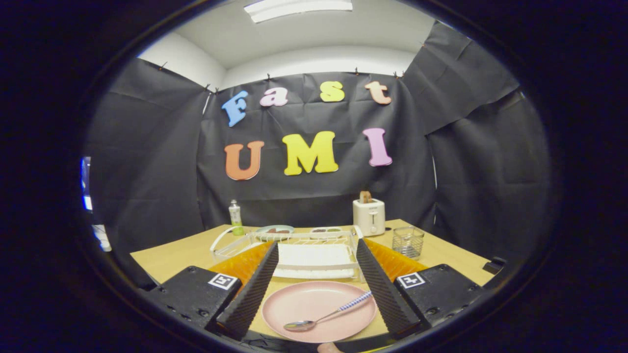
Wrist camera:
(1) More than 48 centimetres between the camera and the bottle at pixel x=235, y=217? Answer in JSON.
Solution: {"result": true}
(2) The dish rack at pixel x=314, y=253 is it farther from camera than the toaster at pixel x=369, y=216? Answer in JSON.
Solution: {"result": false}
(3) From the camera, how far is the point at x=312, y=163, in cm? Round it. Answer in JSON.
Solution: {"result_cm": 102}
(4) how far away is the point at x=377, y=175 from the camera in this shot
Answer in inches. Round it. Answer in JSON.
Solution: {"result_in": 39}
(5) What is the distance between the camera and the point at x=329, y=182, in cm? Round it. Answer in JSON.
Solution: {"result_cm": 100}
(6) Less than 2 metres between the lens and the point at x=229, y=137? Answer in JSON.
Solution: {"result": true}
